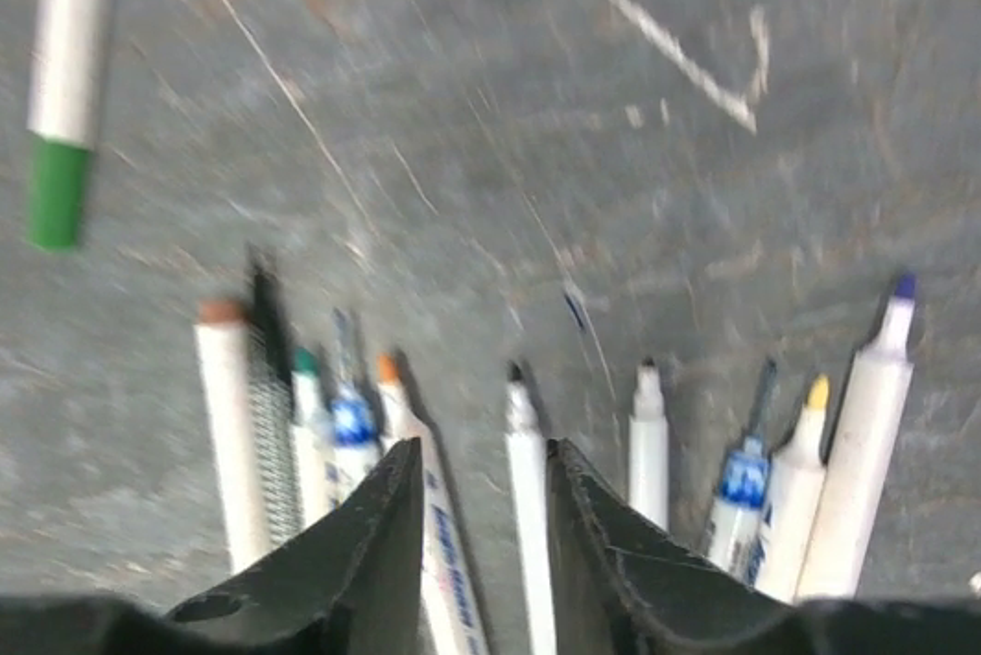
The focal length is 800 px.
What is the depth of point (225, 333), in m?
0.21
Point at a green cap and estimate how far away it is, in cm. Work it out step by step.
Position in the image: (59, 161)
Endpoints: (49, 247), (64, 143)
Span in the image = √((64 − 49)² + (247 − 143)²) = 105 px
True span ≈ 3.0 cm
Depth = focal length × true span / span in the image = 800 × 3.0 / 105 = 22.9 cm
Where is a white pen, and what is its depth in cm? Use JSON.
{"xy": [522, 478], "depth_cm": 20.4}
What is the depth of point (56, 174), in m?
0.22
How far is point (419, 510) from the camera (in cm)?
12.0
